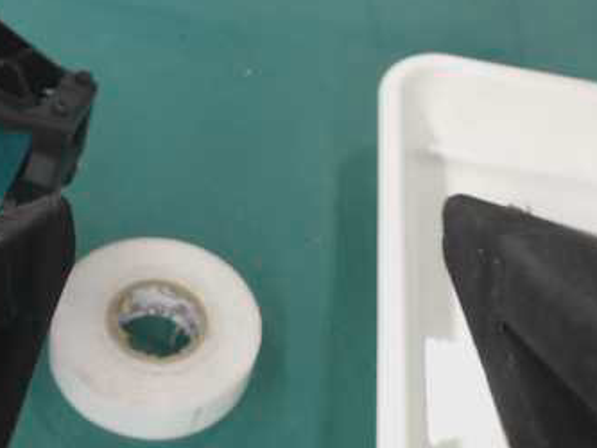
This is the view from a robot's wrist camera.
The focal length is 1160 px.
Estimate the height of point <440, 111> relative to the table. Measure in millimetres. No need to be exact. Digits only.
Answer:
18
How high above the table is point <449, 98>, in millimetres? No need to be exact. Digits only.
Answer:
25
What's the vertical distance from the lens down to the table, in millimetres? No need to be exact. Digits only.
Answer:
356
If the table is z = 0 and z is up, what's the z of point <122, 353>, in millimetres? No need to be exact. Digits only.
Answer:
18
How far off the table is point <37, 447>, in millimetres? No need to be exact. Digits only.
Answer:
0
